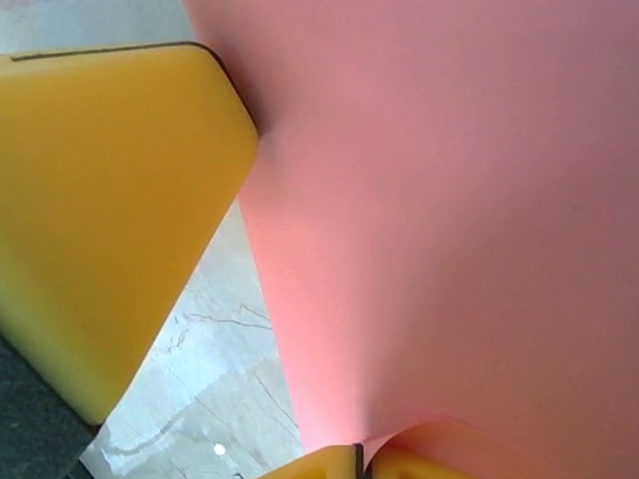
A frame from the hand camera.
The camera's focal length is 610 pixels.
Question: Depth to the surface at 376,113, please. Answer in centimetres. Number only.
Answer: 6.2

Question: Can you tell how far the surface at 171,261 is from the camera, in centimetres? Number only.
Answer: 6.5

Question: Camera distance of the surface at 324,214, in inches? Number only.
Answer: 3.0

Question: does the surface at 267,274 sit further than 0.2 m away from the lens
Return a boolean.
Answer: False

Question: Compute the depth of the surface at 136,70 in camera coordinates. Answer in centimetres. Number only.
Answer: 6.5

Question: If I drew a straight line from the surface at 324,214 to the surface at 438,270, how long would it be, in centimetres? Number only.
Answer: 1.9

